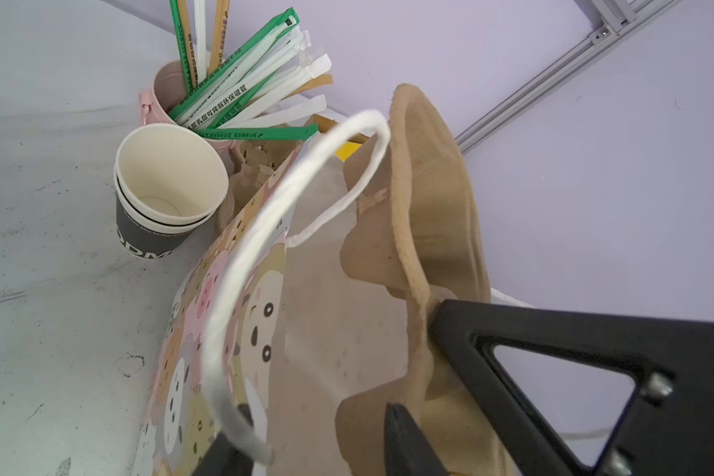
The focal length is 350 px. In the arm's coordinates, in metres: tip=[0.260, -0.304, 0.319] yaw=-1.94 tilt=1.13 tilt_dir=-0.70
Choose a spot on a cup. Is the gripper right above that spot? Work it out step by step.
Cup: pixel (171, 174)
Where the gripper would land: (178, 446)
Gap right in the image ≈ -0.034 m
Gap up in the image ≈ 0.220 m
Image right, in the arm's axes = (cos(yaw), sin(yaw)) = (cos(-1.94), sin(-1.94)) = (-0.361, -0.933)
Image up, in the arm's axes = (-sin(yaw), cos(yaw)) = (0.933, -0.361)
Move = gap right × image right + gap up × image up = -0.034 × (-0.361, -0.933) + 0.220 × (0.933, -0.361) = (0.218, -0.048) m
Target = tip + move = (0.260, -0.304) + (0.218, -0.048) = (0.478, -0.352) m
Distance to move = √(0.218² + (-0.048)²) = 0.223 m
Lined up (within 0.02 m)? 0.223 ≥ 0.02, so no
